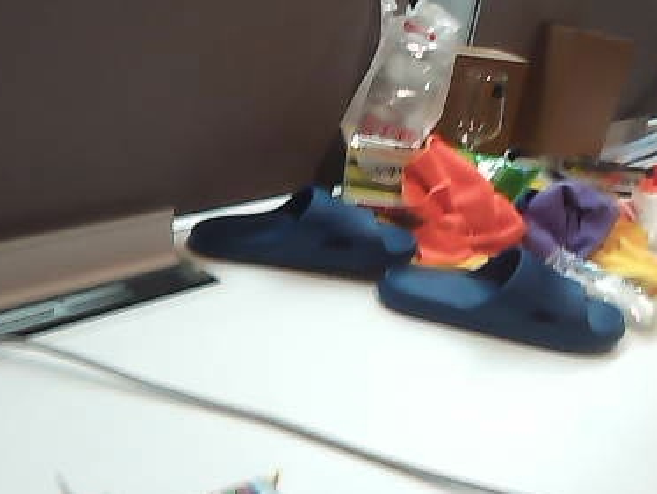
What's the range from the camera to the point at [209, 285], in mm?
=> It's roughly 897 mm from the lens.
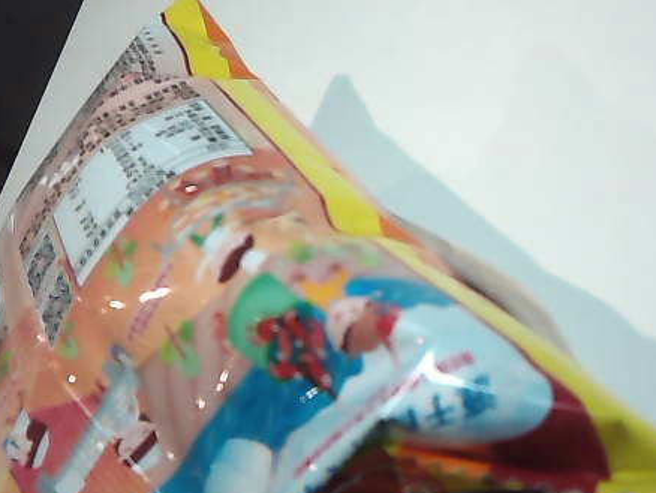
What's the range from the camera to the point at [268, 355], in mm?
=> It's roughly 99 mm from the lens.
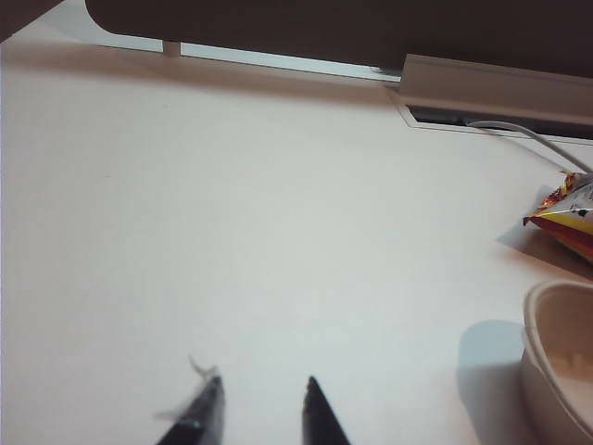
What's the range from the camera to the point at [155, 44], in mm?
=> It's roughly 598 mm from the lens.
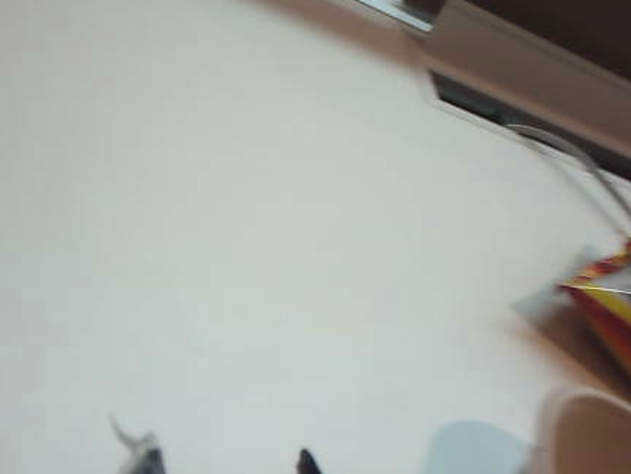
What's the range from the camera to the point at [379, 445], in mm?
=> It's roughly 270 mm from the lens.
